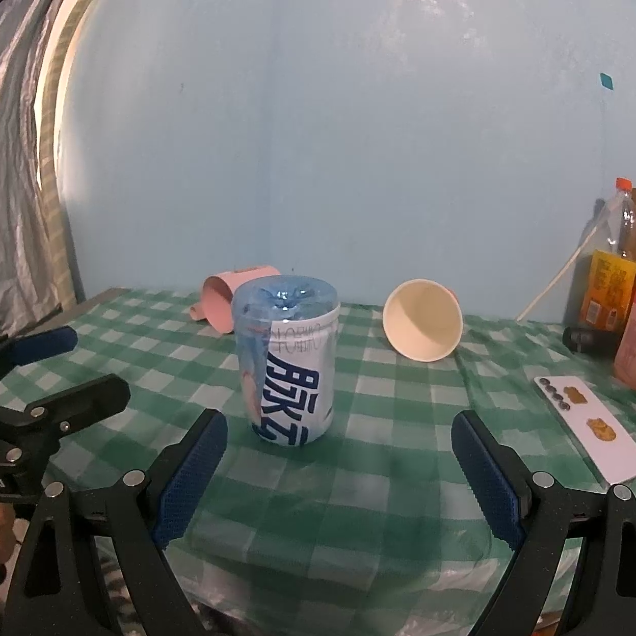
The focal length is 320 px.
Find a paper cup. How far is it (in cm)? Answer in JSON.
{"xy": [422, 320], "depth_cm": 36.9}
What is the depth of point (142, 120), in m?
0.40
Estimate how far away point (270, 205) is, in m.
0.45
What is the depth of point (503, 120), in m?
0.35
